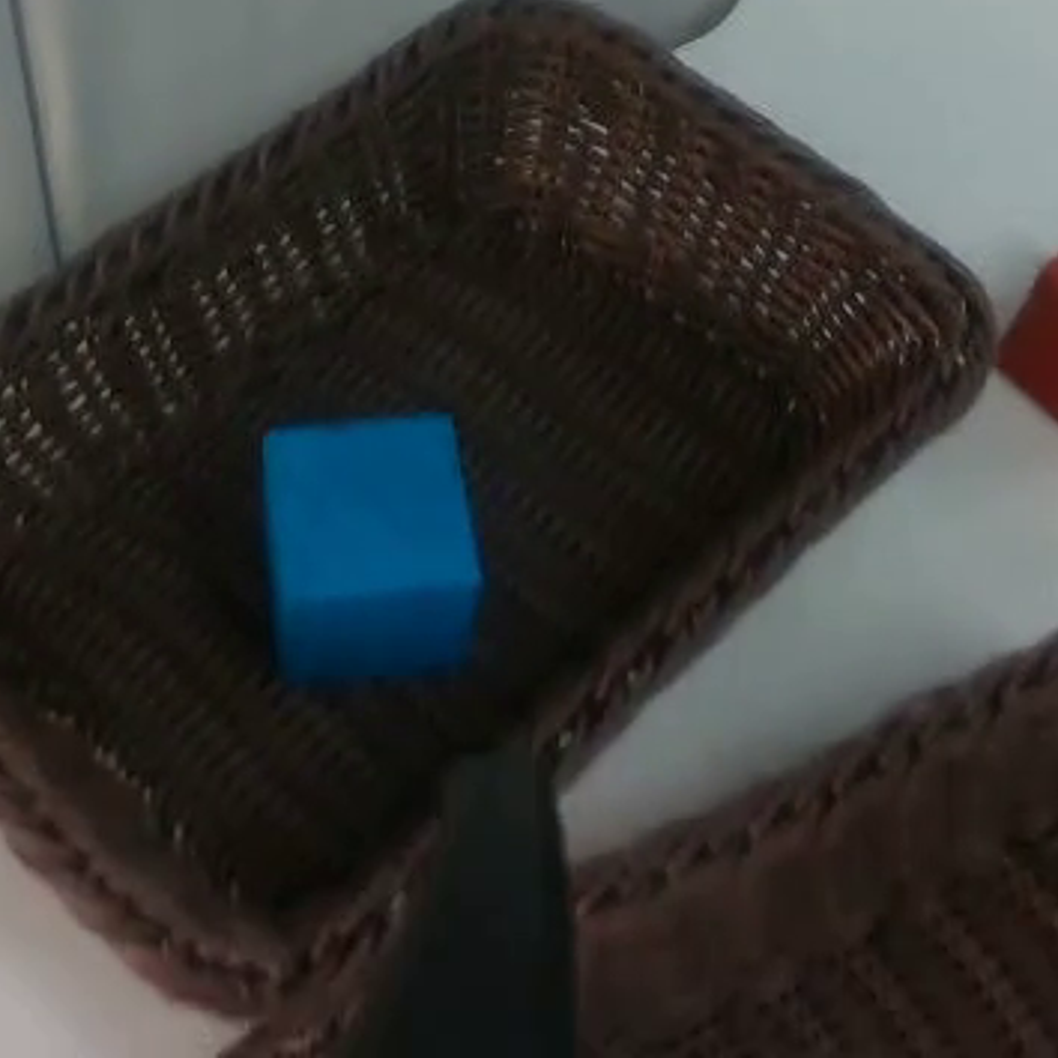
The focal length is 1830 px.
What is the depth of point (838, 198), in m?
0.52
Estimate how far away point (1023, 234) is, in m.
0.61
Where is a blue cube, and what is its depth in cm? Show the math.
Pixel: (369, 506)
Opposite edges: (363, 423), (383, 676)
Span in pixels = sqrt((383 - 363)^2 + (676 - 423)^2) = 254 px
Actual span ≈ 6.7 cm
Depth = focal length * actual span / span in pixels = 1830 * 6.7 / 254 = 48.3 cm
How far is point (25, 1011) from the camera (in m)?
0.45
